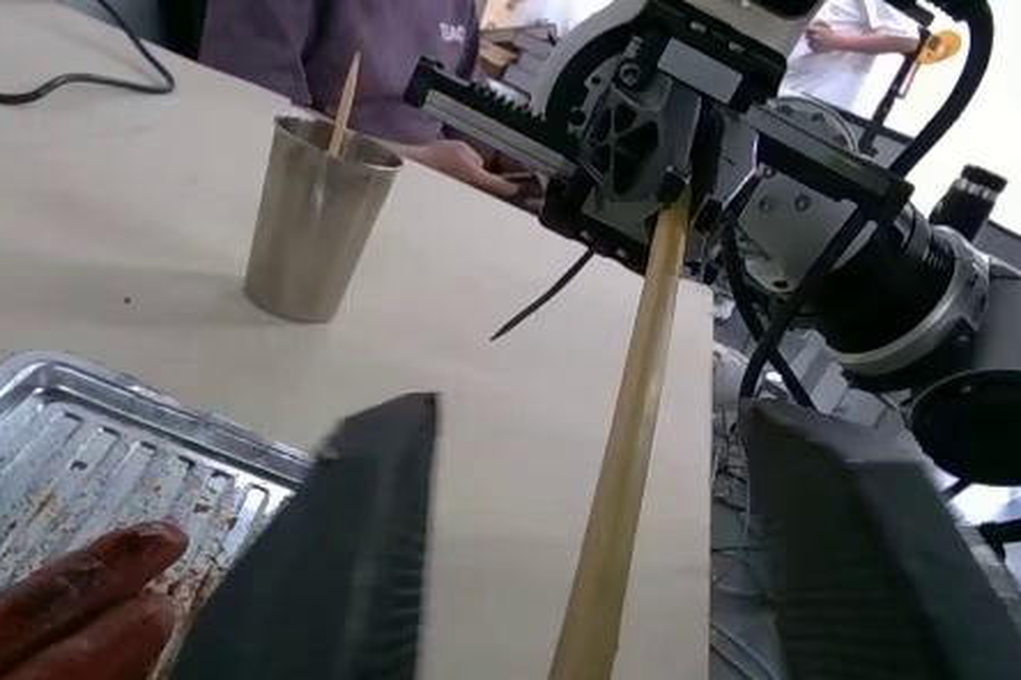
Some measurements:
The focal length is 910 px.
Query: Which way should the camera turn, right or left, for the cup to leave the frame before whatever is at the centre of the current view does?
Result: Right
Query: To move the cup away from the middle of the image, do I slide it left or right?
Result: Left
